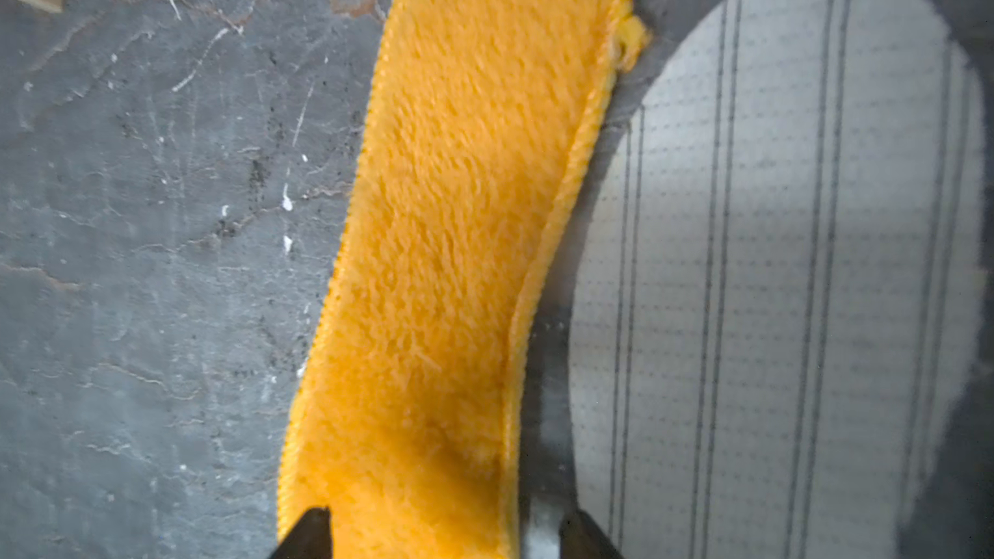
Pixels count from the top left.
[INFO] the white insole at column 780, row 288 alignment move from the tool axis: right: 0.068 meters and up: 0.046 meters
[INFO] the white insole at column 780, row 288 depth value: 0.091 meters
